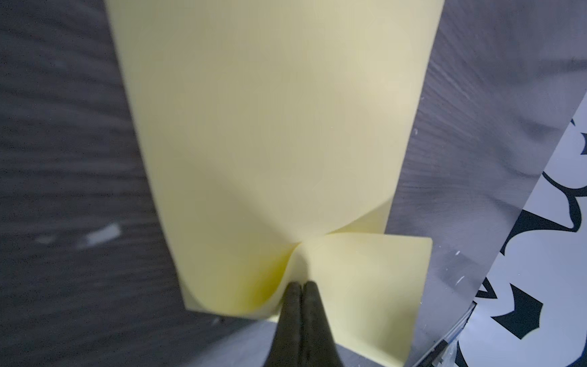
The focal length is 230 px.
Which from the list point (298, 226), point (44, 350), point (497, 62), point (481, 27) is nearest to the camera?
point (44, 350)

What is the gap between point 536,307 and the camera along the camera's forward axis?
0.491 meters

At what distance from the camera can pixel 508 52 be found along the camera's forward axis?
0.439 feet

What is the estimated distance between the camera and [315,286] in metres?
0.091

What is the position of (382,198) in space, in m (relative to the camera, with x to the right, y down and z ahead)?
(0.044, 0.007, 0.110)

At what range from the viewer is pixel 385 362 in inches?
4.01

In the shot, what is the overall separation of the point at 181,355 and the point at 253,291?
0.092ft

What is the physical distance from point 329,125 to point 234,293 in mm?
61

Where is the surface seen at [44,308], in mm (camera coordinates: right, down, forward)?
(-52, 24, 49)

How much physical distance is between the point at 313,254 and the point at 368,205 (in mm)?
35

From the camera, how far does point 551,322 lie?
0.476 metres

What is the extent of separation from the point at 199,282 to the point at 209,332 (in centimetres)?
2.3

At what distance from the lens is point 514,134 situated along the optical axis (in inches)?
8.38

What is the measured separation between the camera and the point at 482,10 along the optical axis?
0.100 m

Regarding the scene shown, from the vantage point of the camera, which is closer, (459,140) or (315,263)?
(315,263)

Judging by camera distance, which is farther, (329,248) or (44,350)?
(329,248)

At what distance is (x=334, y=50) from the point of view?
61 millimetres

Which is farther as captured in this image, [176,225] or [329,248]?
[329,248]

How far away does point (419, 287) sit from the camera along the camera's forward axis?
0.320 ft

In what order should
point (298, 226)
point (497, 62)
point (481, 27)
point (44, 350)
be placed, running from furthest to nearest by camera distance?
point (497, 62) > point (481, 27) > point (298, 226) > point (44, 350)

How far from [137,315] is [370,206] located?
9.2 cm

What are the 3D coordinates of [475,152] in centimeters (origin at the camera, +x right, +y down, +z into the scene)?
(14.0, -2.2, 16.8)

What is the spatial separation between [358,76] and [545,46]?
0.224 meters
